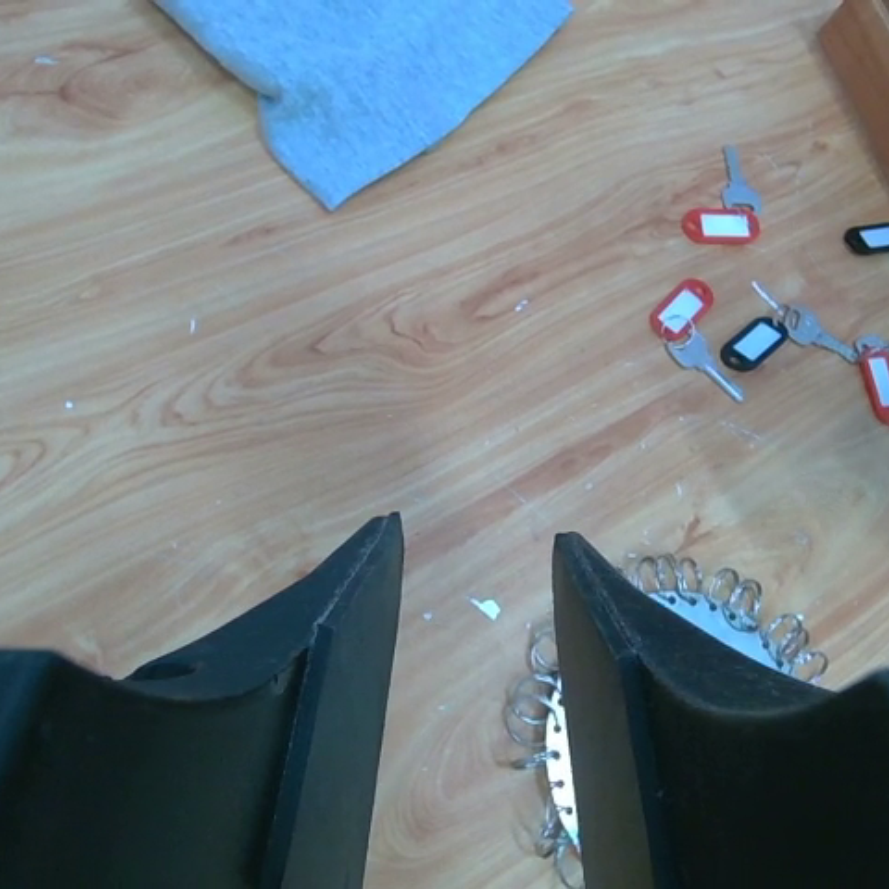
If you stood where the camera is, facing the same way, which way, left or right, would you turn your head to look straight at the red-tagged key at (710,226)? Answer: Right.
If only the left half of the picture were blacked out, would the red-tagged key at (710,226) be mostly blacked out too? Answer: No.
